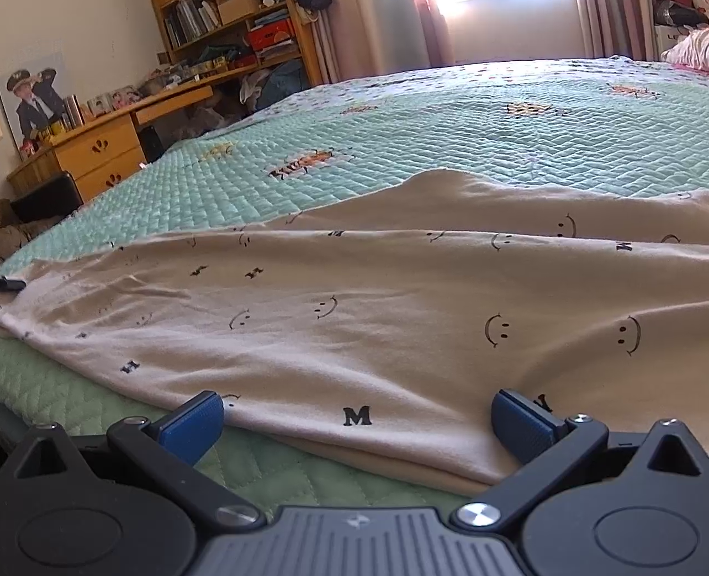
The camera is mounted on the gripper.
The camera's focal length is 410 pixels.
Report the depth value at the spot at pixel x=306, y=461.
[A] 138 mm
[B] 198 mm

A

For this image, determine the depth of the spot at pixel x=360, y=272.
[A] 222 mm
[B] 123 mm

A

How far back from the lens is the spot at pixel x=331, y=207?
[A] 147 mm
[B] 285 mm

B

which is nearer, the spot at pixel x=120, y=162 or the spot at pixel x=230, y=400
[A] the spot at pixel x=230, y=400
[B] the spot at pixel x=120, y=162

A

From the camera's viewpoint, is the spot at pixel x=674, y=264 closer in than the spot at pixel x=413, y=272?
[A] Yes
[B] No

A

